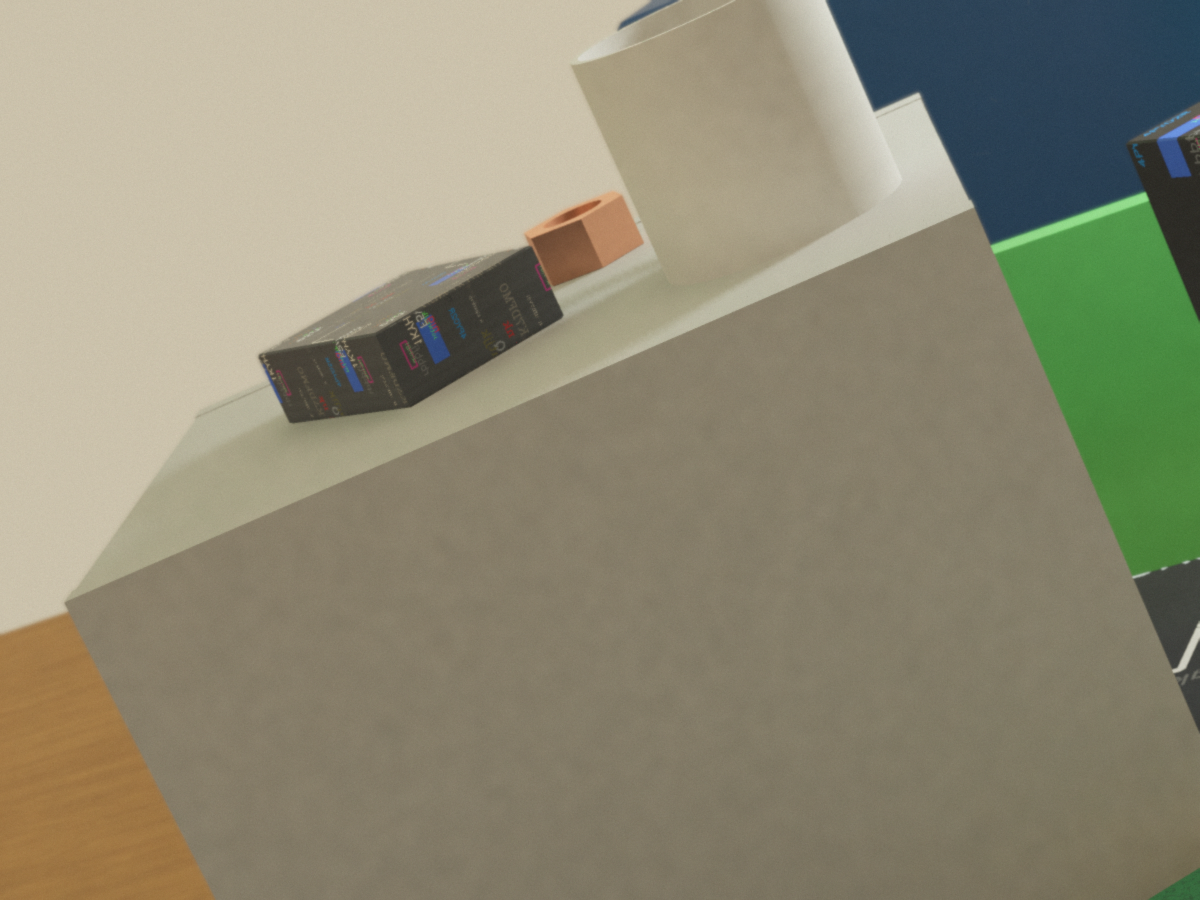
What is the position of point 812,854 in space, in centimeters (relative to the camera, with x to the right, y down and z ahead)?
(7.0, 13.2, 100.4)

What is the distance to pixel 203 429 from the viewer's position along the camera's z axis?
1205mm

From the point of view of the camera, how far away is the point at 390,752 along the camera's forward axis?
3.284 feet

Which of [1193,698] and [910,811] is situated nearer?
[910,811]

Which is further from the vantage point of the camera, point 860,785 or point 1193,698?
point 1193,698

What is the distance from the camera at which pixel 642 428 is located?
0.97 meters

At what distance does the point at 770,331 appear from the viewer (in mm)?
962

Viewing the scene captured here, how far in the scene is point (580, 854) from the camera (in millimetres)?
1007

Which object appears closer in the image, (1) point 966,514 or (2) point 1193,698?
(1) point 966,514

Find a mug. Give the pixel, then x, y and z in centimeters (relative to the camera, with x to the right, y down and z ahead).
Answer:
(736,130), at (4.5, -10.5, 100.9)

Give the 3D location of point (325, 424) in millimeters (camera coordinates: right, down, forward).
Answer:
(-98, -9, 1095)

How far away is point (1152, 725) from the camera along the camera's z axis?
0.99 meters

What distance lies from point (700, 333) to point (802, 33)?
0.391ft

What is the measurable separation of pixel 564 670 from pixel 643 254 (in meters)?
0.21

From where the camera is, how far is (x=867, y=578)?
3.217 feet

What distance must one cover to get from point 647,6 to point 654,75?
1384 mm

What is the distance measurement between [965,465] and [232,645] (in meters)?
0.24

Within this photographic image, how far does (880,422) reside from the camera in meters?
0.97

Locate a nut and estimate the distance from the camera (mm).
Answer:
(584,237), 1148 mm
